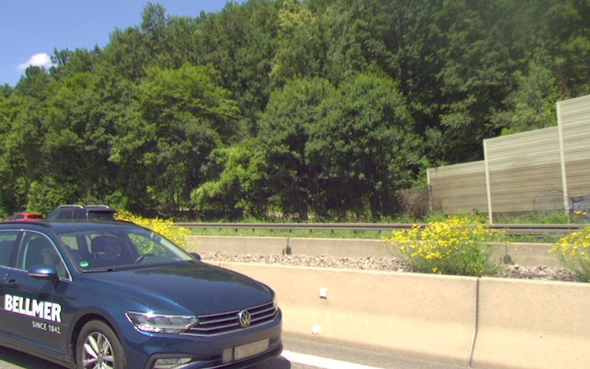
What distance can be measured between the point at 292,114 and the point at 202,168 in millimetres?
9501

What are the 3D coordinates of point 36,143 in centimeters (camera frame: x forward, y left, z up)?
(5563, 2633, 407)

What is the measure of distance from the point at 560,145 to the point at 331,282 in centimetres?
2233

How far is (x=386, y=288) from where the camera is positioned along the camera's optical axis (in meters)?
6.20

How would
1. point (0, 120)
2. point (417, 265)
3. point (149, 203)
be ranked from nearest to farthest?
point (417, 265) < point (149, 203) < point (0, 120)

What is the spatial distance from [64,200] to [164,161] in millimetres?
15955

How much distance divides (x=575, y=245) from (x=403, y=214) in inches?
1022

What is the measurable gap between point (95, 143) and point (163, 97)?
6941 millimetres

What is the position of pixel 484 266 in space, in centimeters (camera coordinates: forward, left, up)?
(672, -216, -92)

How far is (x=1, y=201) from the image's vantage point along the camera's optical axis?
58.2 meters

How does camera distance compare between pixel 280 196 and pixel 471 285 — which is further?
pixel 280 196

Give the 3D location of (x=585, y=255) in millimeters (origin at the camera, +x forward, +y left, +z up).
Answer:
(6021, -2937, -705)

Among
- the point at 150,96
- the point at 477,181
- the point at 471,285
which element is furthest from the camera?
the point at 150,96

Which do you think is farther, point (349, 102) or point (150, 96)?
point (150, 96)

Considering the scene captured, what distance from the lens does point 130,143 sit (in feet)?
138

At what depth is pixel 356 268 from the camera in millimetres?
7578

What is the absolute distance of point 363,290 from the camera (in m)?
6.31

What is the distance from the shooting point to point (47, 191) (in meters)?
50.6

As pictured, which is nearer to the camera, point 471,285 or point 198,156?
point 471,285

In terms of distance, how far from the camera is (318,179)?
35.2m

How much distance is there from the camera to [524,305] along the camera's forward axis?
537 centimetres

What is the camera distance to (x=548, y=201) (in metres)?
26.4

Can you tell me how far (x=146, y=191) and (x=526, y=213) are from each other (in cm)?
2993
